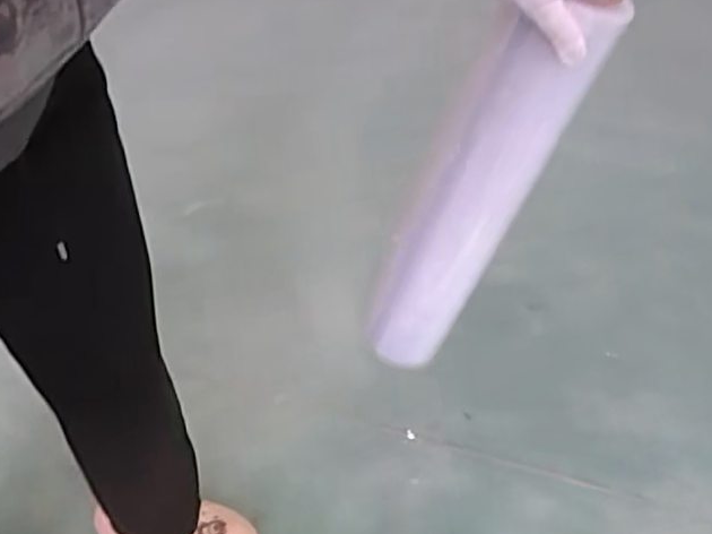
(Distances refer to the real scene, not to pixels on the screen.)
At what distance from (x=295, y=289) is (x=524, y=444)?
23.91 inches

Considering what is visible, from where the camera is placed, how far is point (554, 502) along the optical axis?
126.4 cm

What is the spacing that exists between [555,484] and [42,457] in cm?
90.2

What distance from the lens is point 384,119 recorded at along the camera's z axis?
1934 millimetres

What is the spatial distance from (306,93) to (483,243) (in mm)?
1265

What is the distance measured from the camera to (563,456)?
1.402 m

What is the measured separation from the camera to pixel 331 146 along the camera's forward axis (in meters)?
1.898

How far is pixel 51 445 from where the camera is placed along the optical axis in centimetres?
119.2

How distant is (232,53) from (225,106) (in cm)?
14.8

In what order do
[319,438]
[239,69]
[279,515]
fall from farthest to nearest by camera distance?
[239,69] → [319,438] → [279,515]

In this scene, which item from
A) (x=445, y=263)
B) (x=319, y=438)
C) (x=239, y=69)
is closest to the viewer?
(x=445, y=263)

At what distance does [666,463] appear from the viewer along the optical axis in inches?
54.53

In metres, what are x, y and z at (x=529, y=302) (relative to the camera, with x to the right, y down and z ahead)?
(0.400, 0.082, 1.616)

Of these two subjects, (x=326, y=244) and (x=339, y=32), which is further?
(x=339, y=32)

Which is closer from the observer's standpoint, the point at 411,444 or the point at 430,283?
the point at 430,283

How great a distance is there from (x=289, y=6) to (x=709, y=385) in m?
1.427

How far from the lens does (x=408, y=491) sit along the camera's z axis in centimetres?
122.9

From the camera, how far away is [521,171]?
0.734 meters

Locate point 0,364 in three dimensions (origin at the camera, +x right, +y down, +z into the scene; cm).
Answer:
(-59.1, 16.4, 121.4)

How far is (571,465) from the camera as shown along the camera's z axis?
54.12 inches

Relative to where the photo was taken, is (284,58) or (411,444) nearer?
(411,444)

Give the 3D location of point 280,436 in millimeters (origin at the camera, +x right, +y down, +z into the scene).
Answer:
(-143, 324, 1355)

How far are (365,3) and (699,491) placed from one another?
4.823ft
